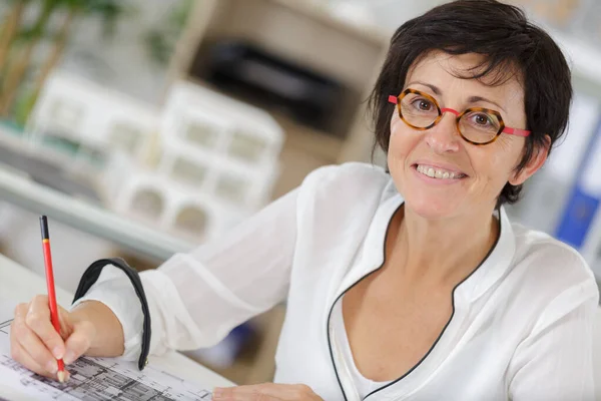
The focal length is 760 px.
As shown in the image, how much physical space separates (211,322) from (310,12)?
2612 millimetres

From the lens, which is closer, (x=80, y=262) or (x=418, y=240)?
(x=418, y=240)

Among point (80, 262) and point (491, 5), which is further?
point (80, 262)

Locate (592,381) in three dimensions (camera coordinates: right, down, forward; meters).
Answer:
(0.39, 0.24, 1.02)

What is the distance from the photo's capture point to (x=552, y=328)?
1041 millimetres

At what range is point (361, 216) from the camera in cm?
122

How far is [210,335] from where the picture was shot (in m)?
1.18

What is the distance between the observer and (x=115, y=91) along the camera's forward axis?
14.8 ft

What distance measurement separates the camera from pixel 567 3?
3.29 metres

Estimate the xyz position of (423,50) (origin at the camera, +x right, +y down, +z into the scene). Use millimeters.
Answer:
(172, -210, 1072)

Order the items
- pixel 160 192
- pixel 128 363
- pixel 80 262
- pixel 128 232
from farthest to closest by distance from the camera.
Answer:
1. pixel 160 192
2. pixel 80 262
3. pixel 128 232
4. pixel 128 363

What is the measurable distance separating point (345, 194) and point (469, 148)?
268 millimetres

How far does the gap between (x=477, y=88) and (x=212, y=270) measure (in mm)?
472

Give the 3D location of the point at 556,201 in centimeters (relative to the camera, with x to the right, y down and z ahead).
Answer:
(102, 0, 304)

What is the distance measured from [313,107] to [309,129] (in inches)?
4.3

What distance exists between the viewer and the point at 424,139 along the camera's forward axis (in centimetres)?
104

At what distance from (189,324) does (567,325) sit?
53 centimetres

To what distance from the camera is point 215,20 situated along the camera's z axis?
11.4 ft

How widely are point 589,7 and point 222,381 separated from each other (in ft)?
9.34

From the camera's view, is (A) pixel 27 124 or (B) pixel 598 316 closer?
(B) pixel 598 316

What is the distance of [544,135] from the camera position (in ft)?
3.55

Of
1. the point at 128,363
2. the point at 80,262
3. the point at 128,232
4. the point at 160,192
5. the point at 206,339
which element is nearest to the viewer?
the point at 128,363

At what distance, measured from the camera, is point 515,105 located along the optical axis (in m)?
1.03
